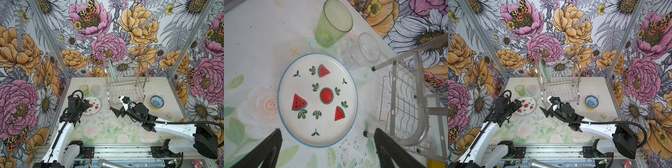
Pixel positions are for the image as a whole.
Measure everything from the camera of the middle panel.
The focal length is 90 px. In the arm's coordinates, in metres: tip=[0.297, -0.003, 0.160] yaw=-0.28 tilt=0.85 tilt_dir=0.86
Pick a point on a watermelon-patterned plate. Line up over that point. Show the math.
Watermelon-patterned plate: at (318, 100)
Spot straight below the gripper: (302, 122)
Error right in the picture ~ 0.036 m
Error up in the picture ~ 0.045 m
Picture right, in the arm's axes = (cos(yaw), sin(yaw)) = (cos(-0.28), sin(-0.28)) = (0.961, -0.276)
Picture up, in the arm's axes = (-sin(yaw), cos(yaw)) = (0.276, 0.961)
Move = error right * picture right + error up * picture up = 0.036 * (0.961, -0.276) + 0.045 * (0.276, 0.961) = (0.047, 0.033) m
New position = tip + move = (0.297, -0.003) + (0.047, 0.033) = (0.344, 0.030) m
Length of the move = sqrt(0.047**2 + 0.033**2) = 0.057 m
Lined up to begin with (within 0.02 m)? 0.057 >= 0.02, so no
